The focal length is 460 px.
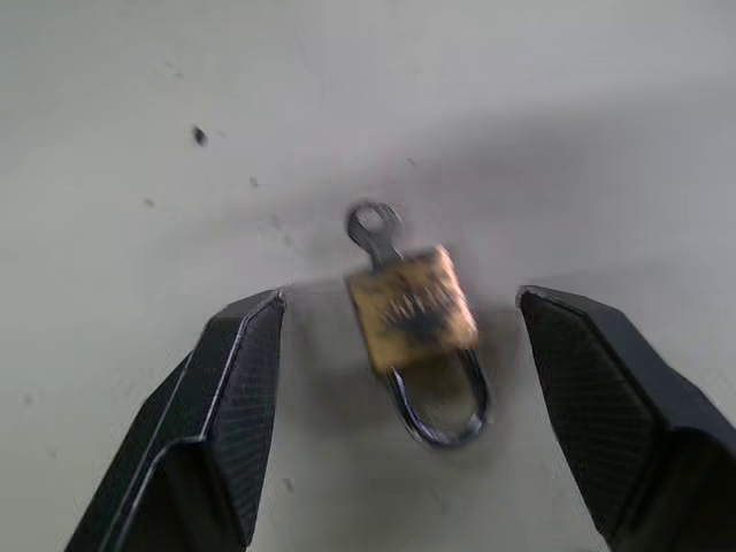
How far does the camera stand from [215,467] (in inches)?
2.41

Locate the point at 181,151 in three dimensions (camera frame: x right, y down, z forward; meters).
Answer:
(-0.046, -0.032, 0.115)

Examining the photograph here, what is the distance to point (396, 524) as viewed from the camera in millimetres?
88

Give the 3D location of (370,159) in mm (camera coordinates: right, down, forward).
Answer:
(2, -28, 110)

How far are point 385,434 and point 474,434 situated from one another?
0.059 ft

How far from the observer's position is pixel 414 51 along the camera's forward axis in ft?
0.383

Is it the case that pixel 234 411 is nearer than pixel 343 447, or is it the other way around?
pixel 234 411

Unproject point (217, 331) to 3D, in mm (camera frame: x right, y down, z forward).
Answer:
(-24, 9, 75)

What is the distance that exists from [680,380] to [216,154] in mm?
106

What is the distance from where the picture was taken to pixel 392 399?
96 millimetres

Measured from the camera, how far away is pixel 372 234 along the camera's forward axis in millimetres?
105

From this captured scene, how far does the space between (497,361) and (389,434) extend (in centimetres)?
2.7

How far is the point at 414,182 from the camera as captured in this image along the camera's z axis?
0.108 m

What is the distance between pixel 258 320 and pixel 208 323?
11 millimetres

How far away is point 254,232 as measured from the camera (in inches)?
4.29

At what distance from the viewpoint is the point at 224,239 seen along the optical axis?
0.358ft

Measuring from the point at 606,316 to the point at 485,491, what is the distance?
1.62 inches

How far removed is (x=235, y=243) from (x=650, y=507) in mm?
93

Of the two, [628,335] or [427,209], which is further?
[427,209]

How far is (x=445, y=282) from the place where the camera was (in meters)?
0.094

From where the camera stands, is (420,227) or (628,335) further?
(420,227)
